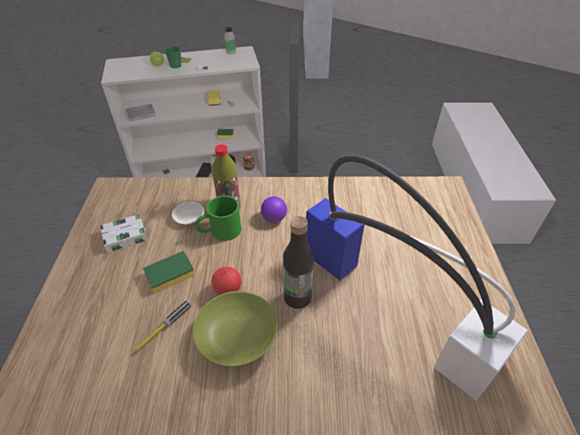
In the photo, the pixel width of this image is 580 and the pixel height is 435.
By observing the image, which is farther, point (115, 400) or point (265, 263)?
point (265, 263)

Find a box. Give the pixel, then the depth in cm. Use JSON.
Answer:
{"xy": [122, 233], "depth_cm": 101.3}

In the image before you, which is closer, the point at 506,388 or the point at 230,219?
the point at 506,388

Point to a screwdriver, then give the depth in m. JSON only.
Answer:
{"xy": [167, 321], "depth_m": 0.855}

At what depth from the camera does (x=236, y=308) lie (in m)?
0.88

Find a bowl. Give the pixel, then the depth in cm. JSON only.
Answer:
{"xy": [187, 213], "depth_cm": 109.2}

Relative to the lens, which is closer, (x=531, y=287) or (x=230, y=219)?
(x=230, y=219)

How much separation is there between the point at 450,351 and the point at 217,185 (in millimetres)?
625

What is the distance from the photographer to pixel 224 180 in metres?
1.01

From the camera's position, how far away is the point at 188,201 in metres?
1.10

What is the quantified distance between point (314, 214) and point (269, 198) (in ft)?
0.63

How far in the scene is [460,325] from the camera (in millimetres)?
731

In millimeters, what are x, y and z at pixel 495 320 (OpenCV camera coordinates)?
(359, 180, 739)

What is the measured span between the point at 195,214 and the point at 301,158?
5.220ft

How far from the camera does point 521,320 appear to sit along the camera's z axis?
2.861ft

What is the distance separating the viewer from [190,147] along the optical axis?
2298 mm

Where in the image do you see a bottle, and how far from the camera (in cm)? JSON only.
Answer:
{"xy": [225, 174], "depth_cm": 100.2}

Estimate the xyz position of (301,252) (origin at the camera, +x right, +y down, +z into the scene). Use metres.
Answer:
(0.020, 0.065, 0.783)

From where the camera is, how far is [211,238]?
3.398 feet

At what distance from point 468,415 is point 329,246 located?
1.310 ft

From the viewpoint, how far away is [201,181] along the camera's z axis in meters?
1.19
